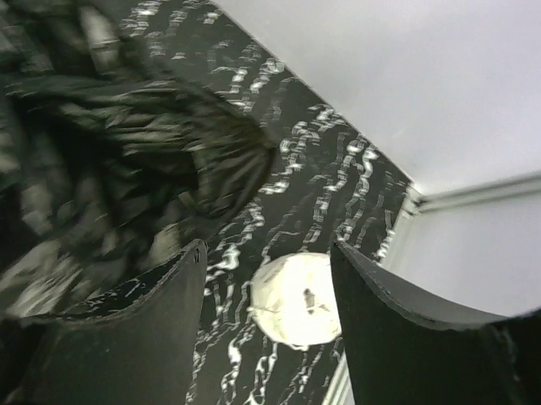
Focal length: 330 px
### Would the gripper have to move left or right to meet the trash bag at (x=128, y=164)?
Left

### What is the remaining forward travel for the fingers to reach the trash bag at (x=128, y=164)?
6.6 centimetres

